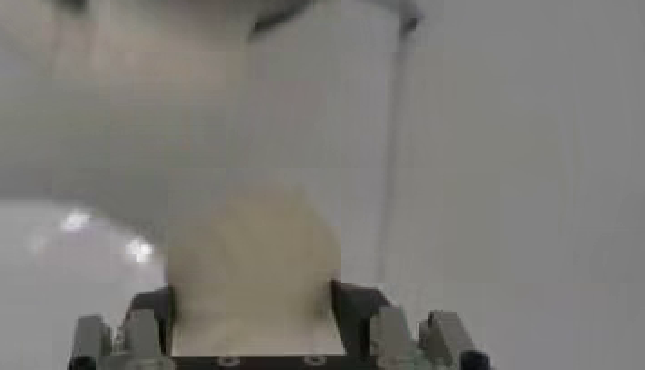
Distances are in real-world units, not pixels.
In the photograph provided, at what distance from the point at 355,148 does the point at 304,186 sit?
0.068 meters

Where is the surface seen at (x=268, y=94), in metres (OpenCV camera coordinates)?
(-0.050, -0.081, 0.532)

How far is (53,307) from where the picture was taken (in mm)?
420

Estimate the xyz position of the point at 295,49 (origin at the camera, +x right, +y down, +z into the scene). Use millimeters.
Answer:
(-27, -125, 549)

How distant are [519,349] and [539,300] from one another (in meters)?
0.059

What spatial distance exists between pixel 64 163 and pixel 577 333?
0.593 m

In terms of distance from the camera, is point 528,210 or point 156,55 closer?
point 156,55

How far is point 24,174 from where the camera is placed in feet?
1.358

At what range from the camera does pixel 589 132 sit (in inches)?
29.36

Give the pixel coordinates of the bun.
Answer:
(257, 255)

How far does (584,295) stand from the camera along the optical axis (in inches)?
29.03

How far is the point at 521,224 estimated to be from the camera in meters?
0.683

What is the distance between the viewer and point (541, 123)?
27.53 inches

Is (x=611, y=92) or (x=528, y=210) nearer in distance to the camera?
(x=528, y=210)

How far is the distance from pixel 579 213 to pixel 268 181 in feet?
1.303

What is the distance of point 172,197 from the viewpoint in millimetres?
480

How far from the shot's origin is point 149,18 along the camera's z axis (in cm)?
27.1

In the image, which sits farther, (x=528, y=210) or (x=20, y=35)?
(x=528, y=210)
